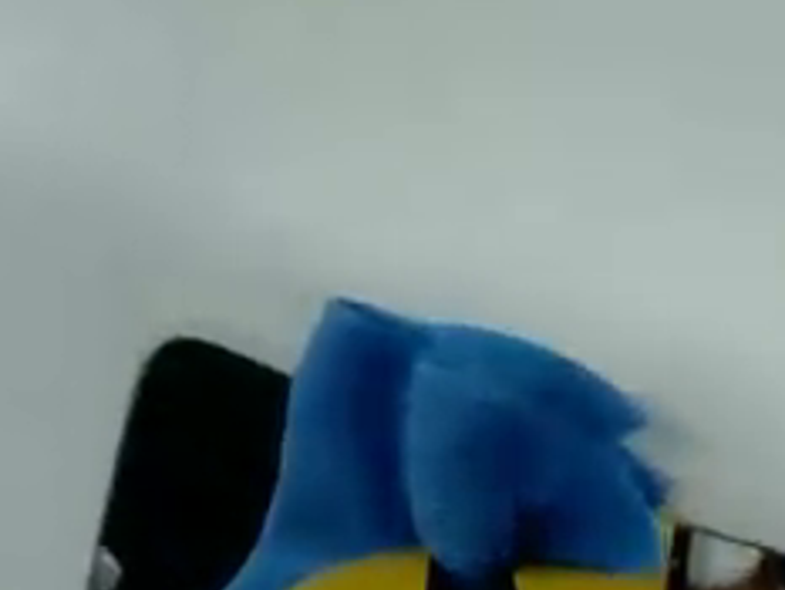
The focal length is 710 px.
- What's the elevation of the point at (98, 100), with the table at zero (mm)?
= 0
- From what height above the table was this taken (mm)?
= 141
